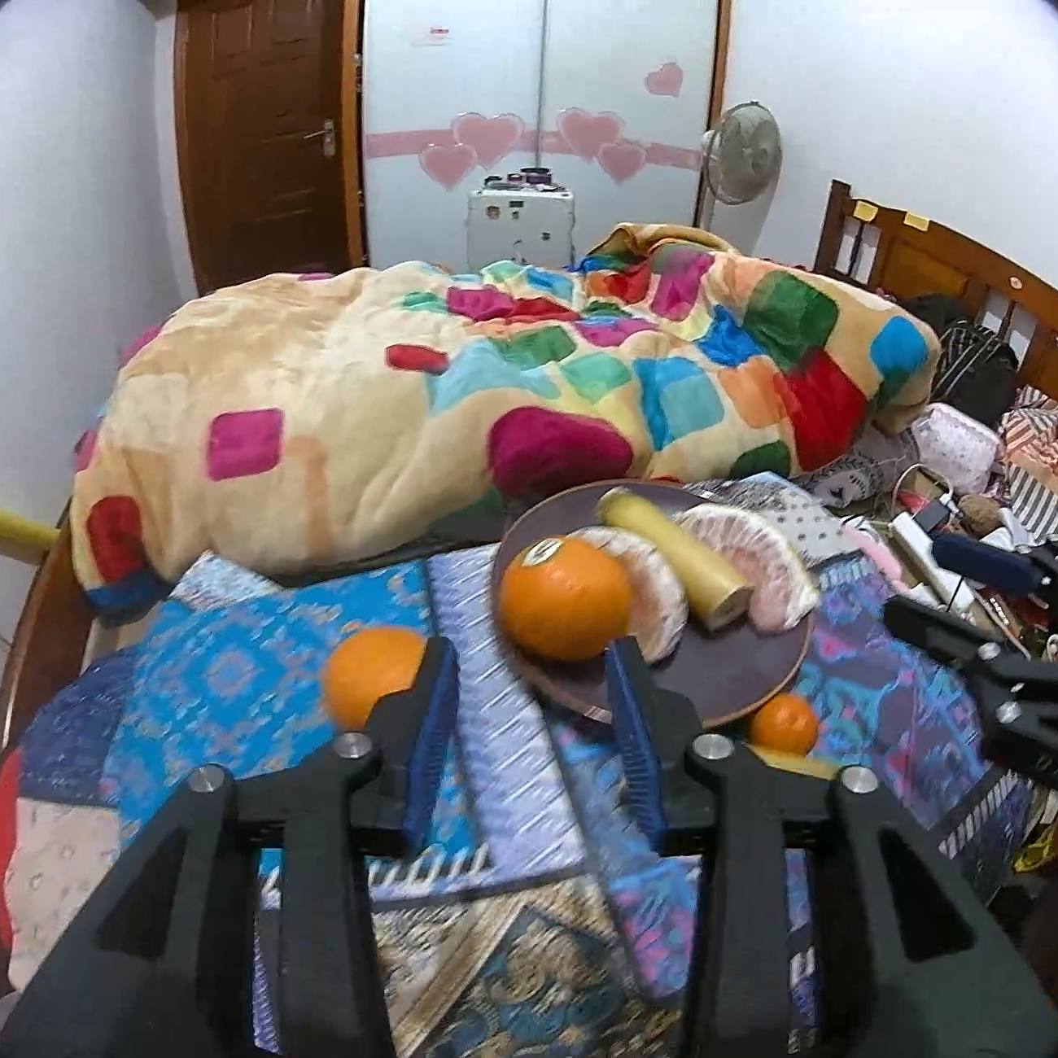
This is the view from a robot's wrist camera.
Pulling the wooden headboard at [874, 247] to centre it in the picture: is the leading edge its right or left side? left
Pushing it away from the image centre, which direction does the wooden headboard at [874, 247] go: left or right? right
